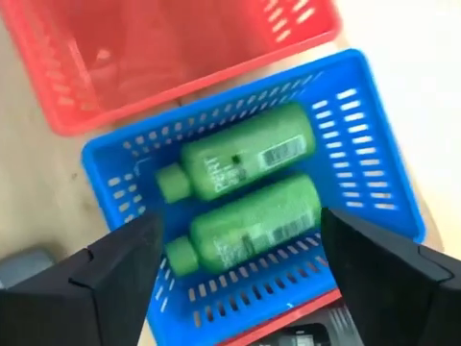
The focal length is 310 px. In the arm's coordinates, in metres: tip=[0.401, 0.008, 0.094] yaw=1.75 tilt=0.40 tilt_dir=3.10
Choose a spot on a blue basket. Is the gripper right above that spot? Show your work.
Blue basket: at (375, 183)
Going straight down, the gripper lands at: (226, 207)
Error right in the picture ≈ 0.089 m
Error up in the picture ≈ 0.014 m
Picture right, in the arm's axes = (cos(yaw), sin(yaw)) = (cos(1.75), sin(1.75)) = (-0.178, 0.984)
Picture up, in the arm's axes = (-sin(yaw), cos(yaw)) = (-0.984, -0.178)
Move = error right · picture right + error up · picture up = 0.089 · (-0.178, 0.984) + 0.014 · (-0.984, -0.178) = (-0.030, 0.085) m
New position = tip + move = (0.401, 0.008) + (-0.030, 0.085) = (0.371, 0.093) m
Distance to move = √((-0.030)² + 0.085²) = 0.090 m
Lined up (within 0.02 m)? 0.090 ≥ 0.02, so no
